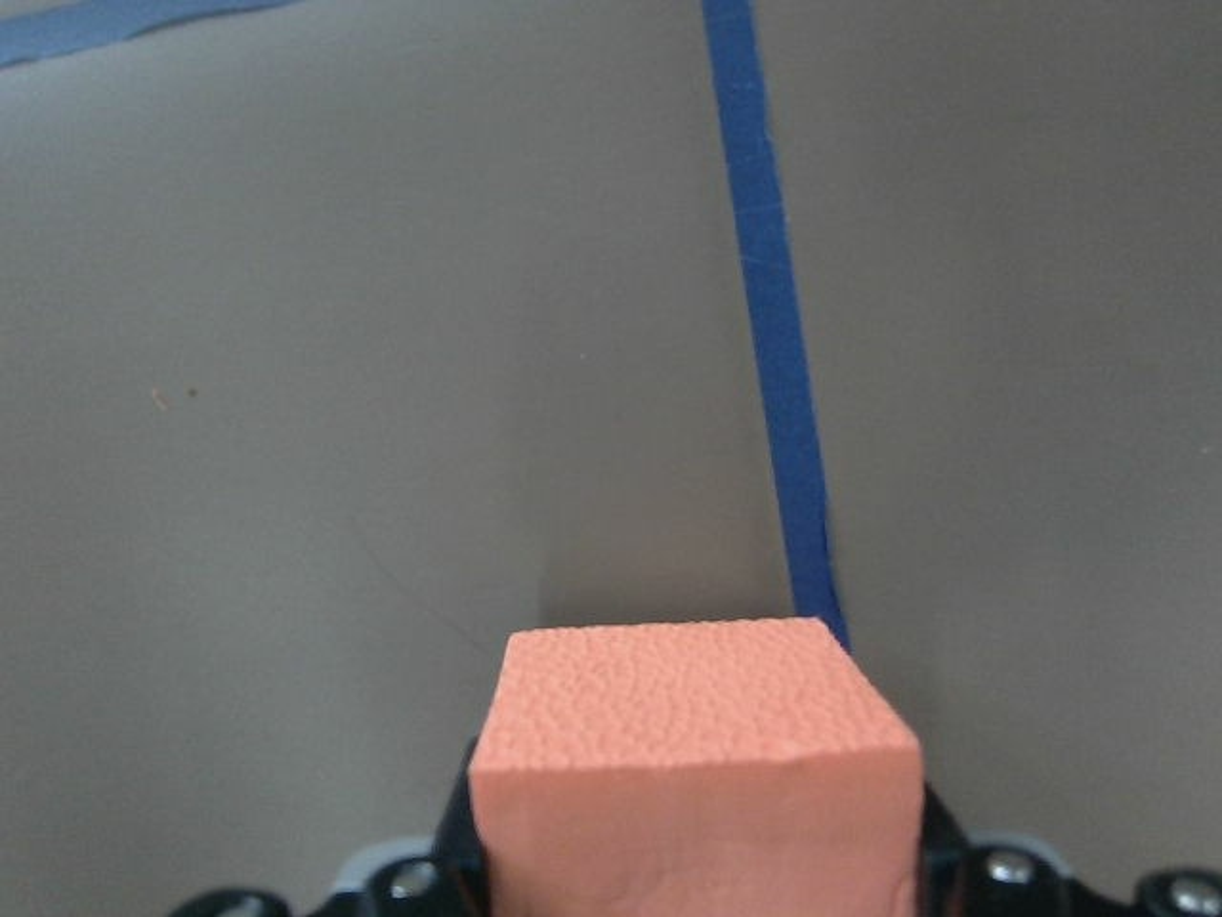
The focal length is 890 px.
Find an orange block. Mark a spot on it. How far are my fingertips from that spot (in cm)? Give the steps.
Where the fingertips would meet: at (680, 780), depth ≈ 16.0 cm
Orange block: at (718, 768), depth ≈ 12.1 cm
Ahead = object depth - fingertip depth = 12.1 - 16.0 = -3.9 cm
Right of the fingertips ≈ 0.2 cm
Down from the fingertips ≈ -1.6 cm
Total distance = √(ahead² + right² + down²) = √((-3.9)² + 0.2² + (-1.6)²) = 4.2 cm
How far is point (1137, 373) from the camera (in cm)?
16.8
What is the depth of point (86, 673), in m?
0.182
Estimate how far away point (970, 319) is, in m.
0.169
